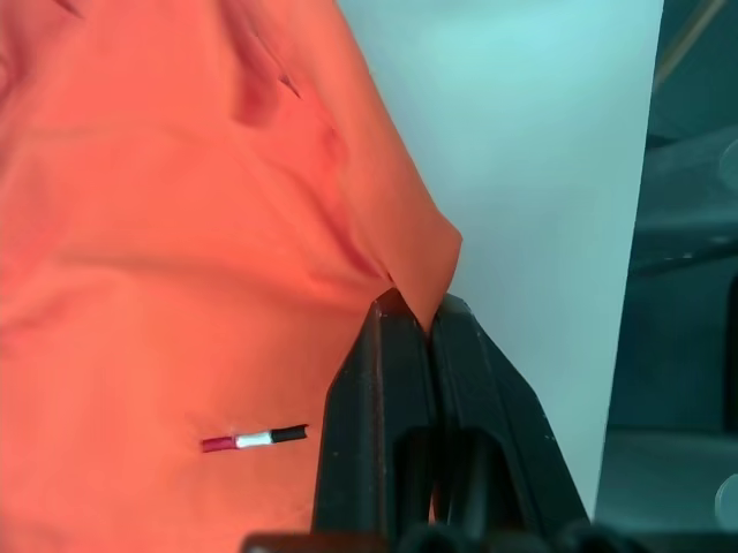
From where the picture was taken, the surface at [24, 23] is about 0.19 m away.
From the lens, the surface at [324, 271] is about 0.11 m away.
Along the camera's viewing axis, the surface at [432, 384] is 0.07 m out.
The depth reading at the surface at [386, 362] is 0.07 m.
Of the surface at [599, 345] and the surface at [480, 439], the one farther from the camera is the surface at [599, 345].
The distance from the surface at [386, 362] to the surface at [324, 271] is 0.04 m.
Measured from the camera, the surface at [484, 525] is 0.06 m away.
